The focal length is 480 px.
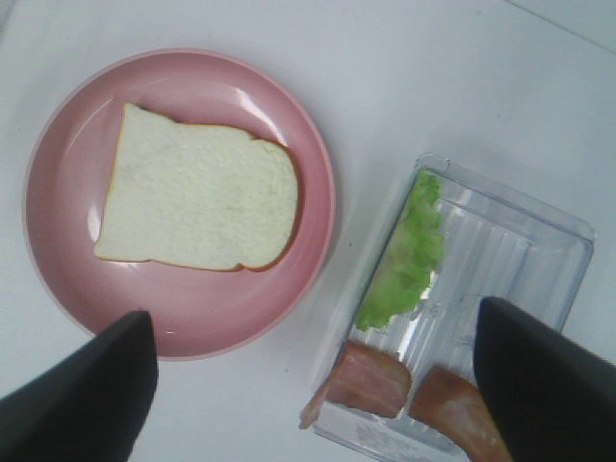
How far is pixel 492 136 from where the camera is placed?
1.209 feet

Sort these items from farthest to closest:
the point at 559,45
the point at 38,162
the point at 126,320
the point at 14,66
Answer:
the point at 559,45
the point at 14,66
the point at 38,162
the point at 126,320

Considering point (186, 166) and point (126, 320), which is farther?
point (186, 166)

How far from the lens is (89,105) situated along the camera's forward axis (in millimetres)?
329

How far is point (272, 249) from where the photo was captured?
0.33 m

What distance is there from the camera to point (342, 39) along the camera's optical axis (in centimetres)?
36.2

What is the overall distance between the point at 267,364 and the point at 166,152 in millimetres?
167

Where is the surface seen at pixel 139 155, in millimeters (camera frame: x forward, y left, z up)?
(324, 113, 39)

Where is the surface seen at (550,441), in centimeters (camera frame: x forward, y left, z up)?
(8.9, -4.4, -4.2)

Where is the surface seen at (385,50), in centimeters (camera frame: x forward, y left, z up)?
(36.4, -5.8, 12.2)

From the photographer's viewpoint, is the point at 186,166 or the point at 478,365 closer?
the point at 478,365

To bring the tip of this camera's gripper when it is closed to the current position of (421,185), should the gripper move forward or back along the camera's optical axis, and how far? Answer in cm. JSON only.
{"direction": "forward", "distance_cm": 17.1}

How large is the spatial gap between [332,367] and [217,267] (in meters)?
0.11

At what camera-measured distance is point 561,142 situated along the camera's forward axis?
0.37 m

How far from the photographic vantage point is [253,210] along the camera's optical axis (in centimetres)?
33.0

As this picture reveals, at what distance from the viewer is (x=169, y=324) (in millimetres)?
339

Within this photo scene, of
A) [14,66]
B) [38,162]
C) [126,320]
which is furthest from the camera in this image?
[14,66]

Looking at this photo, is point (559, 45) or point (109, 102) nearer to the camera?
point (109, 102)

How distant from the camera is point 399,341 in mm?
359

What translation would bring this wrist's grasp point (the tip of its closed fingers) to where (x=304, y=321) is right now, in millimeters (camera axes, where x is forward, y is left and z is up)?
(234, 3, -49)

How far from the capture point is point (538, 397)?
3.65 inches

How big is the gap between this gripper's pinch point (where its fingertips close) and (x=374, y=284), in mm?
198

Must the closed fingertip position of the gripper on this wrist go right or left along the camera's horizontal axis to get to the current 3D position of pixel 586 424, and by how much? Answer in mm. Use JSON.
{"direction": "right", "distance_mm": 44}

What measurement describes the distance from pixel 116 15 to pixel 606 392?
14.64 inches

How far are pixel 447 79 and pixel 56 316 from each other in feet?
1.09

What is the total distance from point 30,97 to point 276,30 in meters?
0.18

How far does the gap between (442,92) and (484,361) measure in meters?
0.29
